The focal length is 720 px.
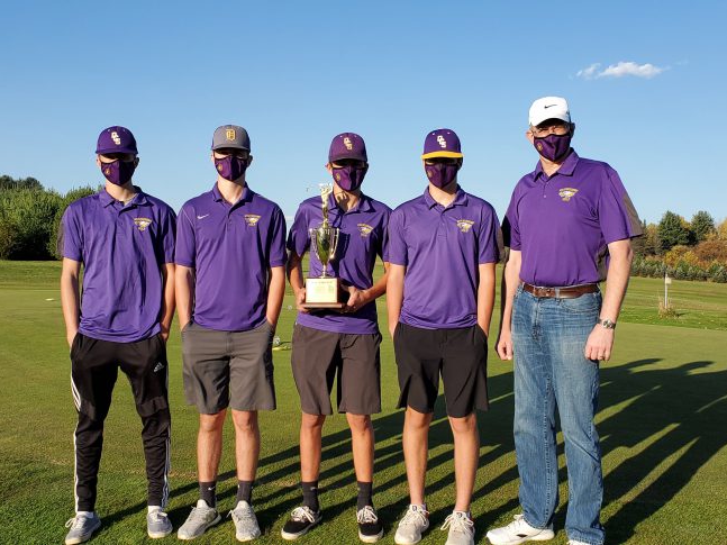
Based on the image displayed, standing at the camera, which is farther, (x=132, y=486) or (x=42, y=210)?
(x=42, y=210)

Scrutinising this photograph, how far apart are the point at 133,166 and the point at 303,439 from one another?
1.94m

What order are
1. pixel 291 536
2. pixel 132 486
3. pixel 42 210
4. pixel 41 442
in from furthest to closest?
pixel 42 210, pixel 41 442, pixel 132 486, pixel 291 536

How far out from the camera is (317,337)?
4274mm

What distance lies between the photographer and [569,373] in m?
3.94

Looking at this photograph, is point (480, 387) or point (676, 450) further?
point (676, 450)

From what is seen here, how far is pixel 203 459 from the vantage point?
4.26 meters

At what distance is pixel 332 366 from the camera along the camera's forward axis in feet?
14.0

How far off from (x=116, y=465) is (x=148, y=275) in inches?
66.2

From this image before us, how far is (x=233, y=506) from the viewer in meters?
4.45

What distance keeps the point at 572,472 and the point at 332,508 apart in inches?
56.1

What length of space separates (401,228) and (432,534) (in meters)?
1.74

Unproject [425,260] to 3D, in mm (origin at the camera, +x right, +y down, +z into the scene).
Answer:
(354, -71, 4155)

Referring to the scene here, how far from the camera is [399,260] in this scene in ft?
14.0

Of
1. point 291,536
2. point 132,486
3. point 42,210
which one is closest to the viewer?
point 291,536

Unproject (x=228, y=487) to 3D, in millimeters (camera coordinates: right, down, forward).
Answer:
(-914, 1451, 4839)

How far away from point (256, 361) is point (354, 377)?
1.92ft

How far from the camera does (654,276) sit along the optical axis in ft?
197

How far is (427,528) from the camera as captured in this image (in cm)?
405

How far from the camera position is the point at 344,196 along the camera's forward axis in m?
4.40

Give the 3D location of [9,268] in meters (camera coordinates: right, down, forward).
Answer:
(-23.17, -0.30, 46.33)

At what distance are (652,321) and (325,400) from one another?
60.8 ft

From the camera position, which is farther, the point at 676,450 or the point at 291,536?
the point at 676,450
